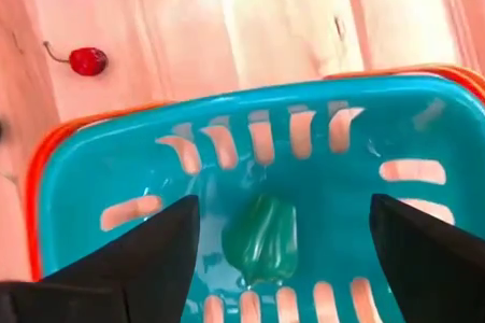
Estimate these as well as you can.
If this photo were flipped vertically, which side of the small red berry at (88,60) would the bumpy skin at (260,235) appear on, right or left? right
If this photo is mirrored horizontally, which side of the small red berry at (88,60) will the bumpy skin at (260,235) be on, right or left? left
